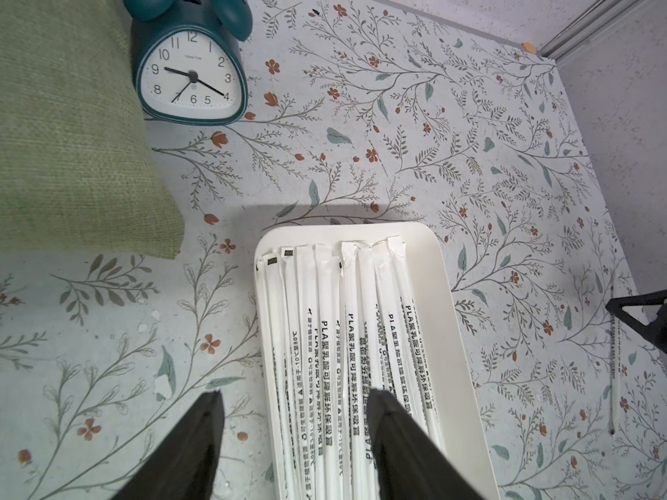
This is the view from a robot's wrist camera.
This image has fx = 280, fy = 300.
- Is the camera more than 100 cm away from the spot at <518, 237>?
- Nope.
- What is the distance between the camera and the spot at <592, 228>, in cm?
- 52.1 cm.
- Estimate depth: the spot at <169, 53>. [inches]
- 7.3 in.
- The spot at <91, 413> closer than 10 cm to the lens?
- Nope.
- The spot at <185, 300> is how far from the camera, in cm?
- 20.5 cm.
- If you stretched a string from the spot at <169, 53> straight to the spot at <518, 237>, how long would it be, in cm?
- 45.5 cm.
